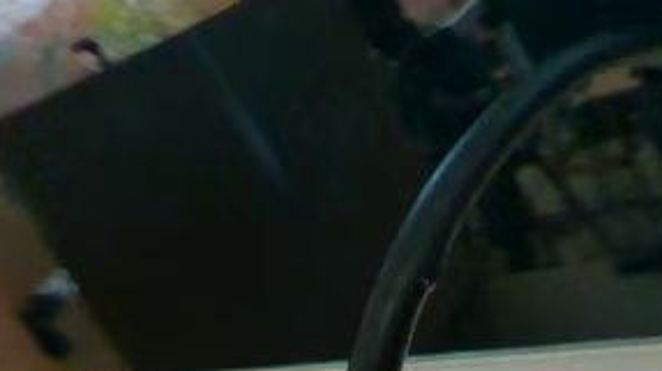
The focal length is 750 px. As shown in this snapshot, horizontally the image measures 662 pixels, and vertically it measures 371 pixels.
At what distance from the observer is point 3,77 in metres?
0.94

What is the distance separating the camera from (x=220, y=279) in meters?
0.86

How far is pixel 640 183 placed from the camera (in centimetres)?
50.0

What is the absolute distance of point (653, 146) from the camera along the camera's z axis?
48.4 cm

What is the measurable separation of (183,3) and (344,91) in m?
0.18

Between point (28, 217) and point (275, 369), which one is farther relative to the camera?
point (28, 217)

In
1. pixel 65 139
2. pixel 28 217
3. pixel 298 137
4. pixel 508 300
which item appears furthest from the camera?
pixel 28 217

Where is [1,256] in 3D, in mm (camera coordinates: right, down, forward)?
(-485, 106, 1118)

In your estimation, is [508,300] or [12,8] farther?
[12,8]

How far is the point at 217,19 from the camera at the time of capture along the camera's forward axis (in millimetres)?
680

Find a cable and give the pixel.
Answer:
(420,250)

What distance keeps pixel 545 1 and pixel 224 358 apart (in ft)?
2.01

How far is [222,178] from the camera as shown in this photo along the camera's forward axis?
0.78 m

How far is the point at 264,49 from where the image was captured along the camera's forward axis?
66.4 centimetres

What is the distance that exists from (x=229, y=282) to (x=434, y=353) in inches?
10.65

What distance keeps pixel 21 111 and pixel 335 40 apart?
51.8 centimetres

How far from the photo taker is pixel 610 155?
50.6 cm

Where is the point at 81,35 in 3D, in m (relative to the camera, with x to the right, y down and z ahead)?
(-0.265, -0.160, 0.809)
